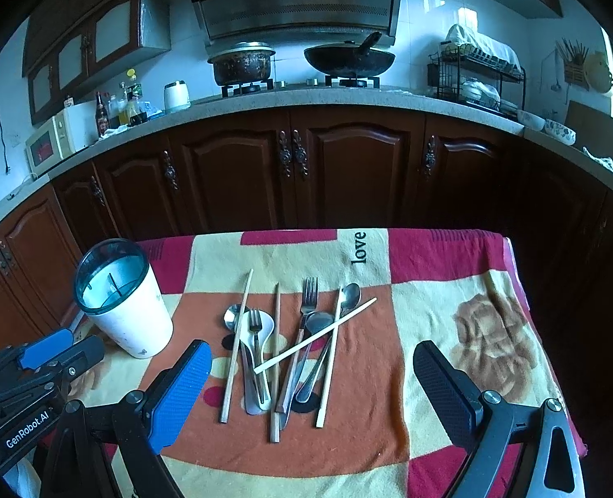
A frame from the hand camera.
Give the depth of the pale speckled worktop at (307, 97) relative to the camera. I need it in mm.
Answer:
Somewhere near 608 millimetres.
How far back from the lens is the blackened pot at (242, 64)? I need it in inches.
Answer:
I'd say 27.3 inches.
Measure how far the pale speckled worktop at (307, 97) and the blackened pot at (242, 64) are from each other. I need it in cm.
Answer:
33.0 centimetres or so.
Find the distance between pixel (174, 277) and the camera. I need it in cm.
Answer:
40.8 centimetres.
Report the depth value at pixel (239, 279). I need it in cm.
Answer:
Depth: 40.1 centimetres.
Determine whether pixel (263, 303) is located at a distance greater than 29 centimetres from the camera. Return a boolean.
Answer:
true
